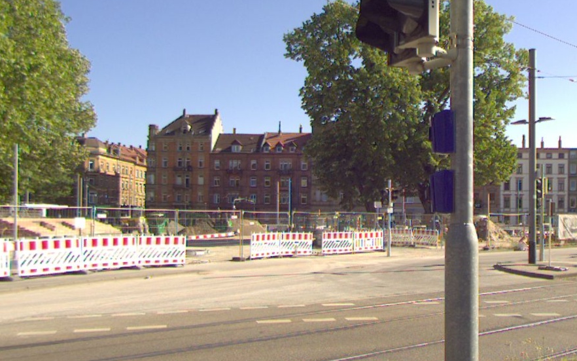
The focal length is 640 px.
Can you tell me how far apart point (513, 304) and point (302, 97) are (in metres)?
47.8

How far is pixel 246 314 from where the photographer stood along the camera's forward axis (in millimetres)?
10149

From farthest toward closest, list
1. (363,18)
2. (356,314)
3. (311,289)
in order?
(311,289)
(356,314)
(363,18)

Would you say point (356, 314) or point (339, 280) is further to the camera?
point (339, 280)

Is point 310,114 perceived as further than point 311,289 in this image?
Yes

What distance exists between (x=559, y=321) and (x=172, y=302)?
21.4ft

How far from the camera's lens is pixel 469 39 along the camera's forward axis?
113 inches

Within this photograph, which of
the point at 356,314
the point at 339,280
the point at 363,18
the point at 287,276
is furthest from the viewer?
the point at 287,276

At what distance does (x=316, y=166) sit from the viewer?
52.2 metres

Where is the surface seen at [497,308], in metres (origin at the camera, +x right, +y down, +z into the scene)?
(3.46, 2.03, 10.26)

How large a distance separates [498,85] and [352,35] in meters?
58.9

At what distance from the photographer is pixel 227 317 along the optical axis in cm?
964

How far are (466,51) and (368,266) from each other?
17076 millimetres

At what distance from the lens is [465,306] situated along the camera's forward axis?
1054 cm

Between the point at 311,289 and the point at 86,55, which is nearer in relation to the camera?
the point at 311,289

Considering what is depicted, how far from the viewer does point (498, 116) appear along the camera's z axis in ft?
168

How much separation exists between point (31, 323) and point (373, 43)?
7774mm

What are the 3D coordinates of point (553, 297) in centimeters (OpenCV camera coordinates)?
(499, 212, 1159)

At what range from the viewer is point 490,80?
54.1 metres

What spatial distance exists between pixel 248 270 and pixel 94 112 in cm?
3038

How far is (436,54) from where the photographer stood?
296 centimetres

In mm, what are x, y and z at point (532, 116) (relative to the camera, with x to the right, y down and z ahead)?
(8533, -2163, 21719)

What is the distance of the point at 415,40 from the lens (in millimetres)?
2864
